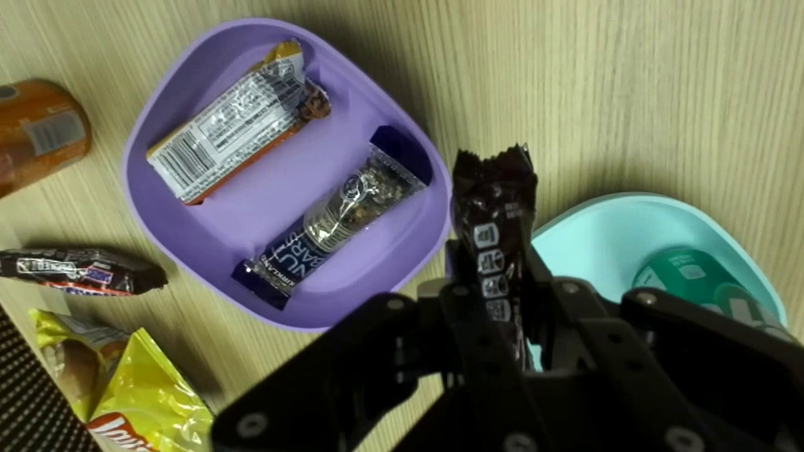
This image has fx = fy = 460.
Is the breadth of the white-labelled snack pack smaller than 0.07 m? Answer yes or no. -> Yes
What does the white-labelled snack pack measure lengthwise? In metres, please. -> 0.109
Between the white-labelled snack pack @ column 232, row 132 and the purple bowl @ column 266, row 192, what's the distance? In metres, please. -> 0.057
Which one is more in the foreground, the green can or the dark brown wrapped bar? -> dark brown wrapped bar
